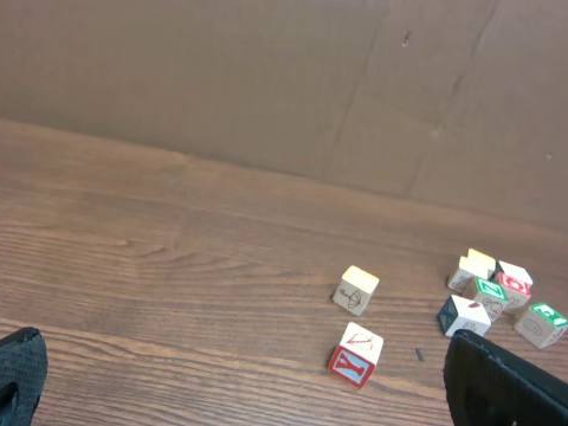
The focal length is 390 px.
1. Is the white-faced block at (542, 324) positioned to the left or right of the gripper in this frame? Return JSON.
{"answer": "right"}
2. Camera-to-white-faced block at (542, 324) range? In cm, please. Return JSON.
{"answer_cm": 38}
